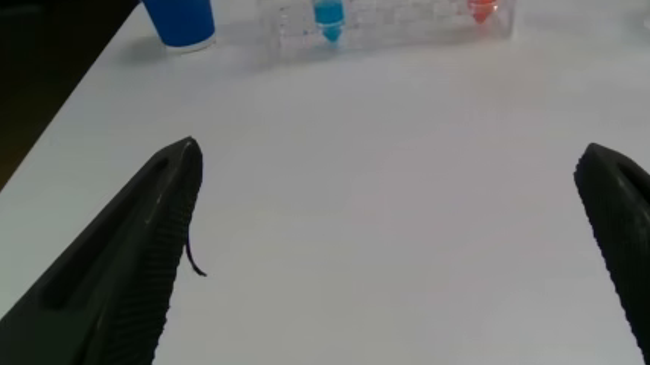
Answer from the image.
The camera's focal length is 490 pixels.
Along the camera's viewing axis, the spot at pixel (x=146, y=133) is 0.420 m out.
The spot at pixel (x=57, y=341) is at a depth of 0.070 m.
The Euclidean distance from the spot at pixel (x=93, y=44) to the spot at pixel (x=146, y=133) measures 2.362 m.
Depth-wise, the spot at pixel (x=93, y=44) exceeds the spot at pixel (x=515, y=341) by 2.225 m.
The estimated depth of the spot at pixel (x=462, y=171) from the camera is 0.333 m.
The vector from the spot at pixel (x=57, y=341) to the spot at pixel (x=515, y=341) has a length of 0.220 m.
